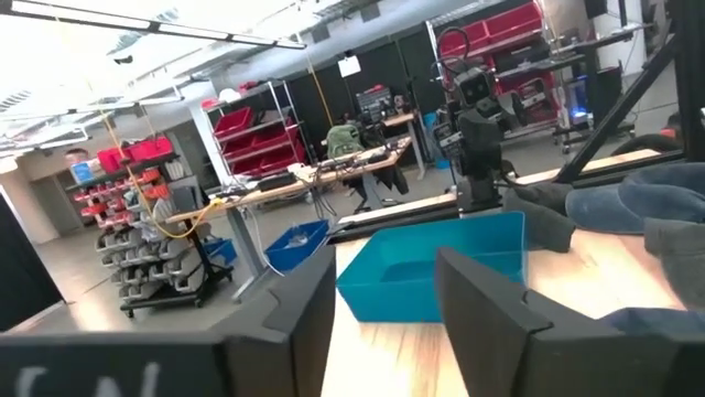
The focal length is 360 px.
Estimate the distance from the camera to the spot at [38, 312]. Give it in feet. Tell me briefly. 14.3 ft, roughly.
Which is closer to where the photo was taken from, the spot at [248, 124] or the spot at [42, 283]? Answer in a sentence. The nearer one is the spot at [42, 283].
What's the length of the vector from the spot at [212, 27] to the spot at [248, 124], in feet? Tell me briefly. Somewhere around 5.1 ft.
